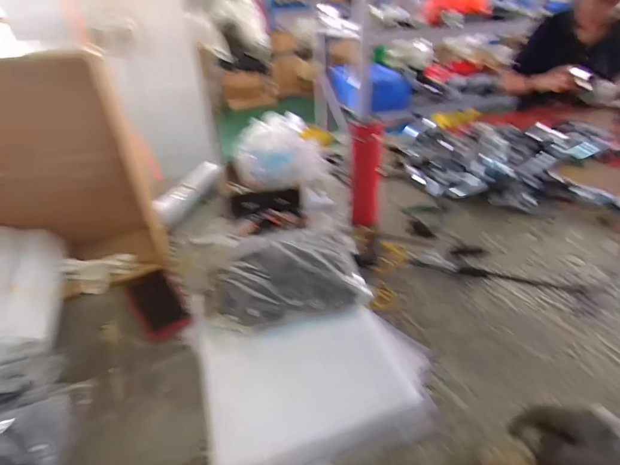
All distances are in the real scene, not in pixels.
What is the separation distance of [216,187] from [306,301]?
50.4cm

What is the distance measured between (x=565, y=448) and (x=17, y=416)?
23.15 inches

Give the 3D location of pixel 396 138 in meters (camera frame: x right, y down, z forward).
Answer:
(0.289, -0.313, 1.199)

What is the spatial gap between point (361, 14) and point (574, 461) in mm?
2219

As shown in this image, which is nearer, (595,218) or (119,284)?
(119,284)

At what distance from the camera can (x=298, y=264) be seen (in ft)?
1.919

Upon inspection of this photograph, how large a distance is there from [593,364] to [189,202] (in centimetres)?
83.4

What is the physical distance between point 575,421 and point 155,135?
1.595 m

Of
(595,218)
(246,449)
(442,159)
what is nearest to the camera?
(246,449)

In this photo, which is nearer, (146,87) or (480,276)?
(480,276)

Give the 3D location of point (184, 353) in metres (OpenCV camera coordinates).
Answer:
(-0.193, 0.185, 0.550)

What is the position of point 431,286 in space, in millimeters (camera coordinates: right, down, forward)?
(212, 94, 627)

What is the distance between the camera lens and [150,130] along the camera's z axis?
1.496 m

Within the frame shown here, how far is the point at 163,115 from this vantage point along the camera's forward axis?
1.514 meters

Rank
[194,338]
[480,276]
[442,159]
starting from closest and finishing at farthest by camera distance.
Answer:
1. [194,338]
2. [480,276]
3. [442,159]

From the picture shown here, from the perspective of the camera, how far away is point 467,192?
0.883m

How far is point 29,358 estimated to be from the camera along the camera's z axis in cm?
51.5

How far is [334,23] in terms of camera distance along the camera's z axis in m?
2.340

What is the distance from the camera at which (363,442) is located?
42.0 centimetres

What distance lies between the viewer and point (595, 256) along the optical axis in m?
0.690

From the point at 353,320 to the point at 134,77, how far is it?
4.436 feet

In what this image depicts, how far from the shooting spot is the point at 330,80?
2.535 metres

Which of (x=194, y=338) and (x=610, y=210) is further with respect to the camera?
(x=610, y=210)
